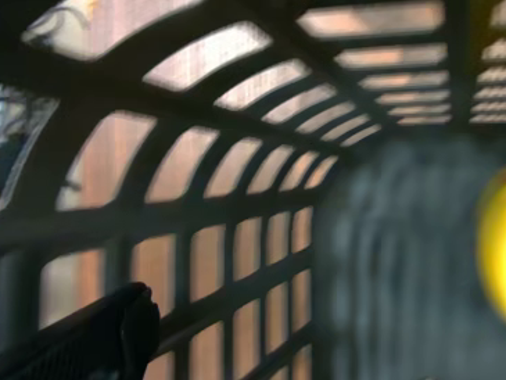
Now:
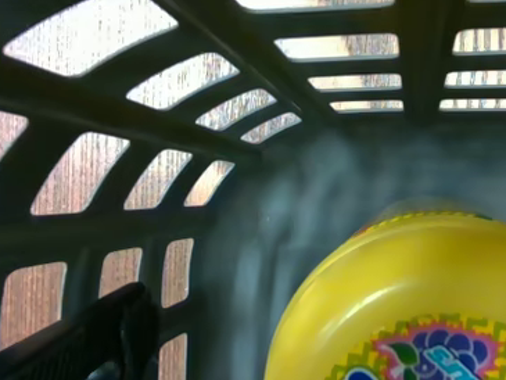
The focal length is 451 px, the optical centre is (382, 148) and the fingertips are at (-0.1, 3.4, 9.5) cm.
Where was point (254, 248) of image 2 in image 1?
[345, 217]
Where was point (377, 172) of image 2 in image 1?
[430, 163]
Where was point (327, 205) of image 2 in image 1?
[396, 187]
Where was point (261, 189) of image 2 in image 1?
[347, 178]
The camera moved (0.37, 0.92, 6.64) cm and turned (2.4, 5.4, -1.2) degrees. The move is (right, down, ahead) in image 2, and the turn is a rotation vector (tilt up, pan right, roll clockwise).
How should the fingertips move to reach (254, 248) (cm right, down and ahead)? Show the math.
Same point in image 1: (345, 217)
Lens distortion: small
Corrected for the turn = (345, 217) rotated by (-2.4, -5.4, 1.2) degrees = (300, 236)
Parallax in x = 300 - 254 = 46 px
Pixels from centre = 300 - 382 = -82 px
Depth = (focal length * move right - pixels from centre * move ahead) / parallax = (451 * 0.37 - (-82) * 6.64) / 46 = (166.87 - (-544.48)) / 46 = 711.35 / 46 = 15.5 cm
Right of the camera = (x - centre x) * depth / focal length = (254 - 382) * 15.5 / 451 = -4.4 cm
Down from the camera = (y - centre y) * depth / focal length = (248 - 148) * 15.5 / 451 = 3.4 cm
Offset = (right, down, depth) - fingertips = (-4.4, 3.4, 15.5) - (-0.1, 3.4, 9.5) = (-4.3, 0.0, 6.0) cm
If I closed now, would that point be between the fingertips? no
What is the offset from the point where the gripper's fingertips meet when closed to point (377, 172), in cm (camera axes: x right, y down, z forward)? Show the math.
Same point in image 1: (430, 163)
Lens distortion: small, but there's too little parallax to triangulate reliably
Depth by eye ~ 15.2 cm
Right of the camera = (x - centre x) * depth / focal length = (377 - 382) * 15.2 / 451 = -0.2 cm
Down from the camera = (y - centre y) * depth / focal length = (172 - 148) * 15.2 / 451 = 0.8 cm
Offset = (right, down, depth) - fingertips = (-0.2, 0.8, 15.2) - (-0.1, 3.4, 9.5) = (-0.1, -2.6, 5.7) cm
If I closed now, would that point be between the fingertips? no
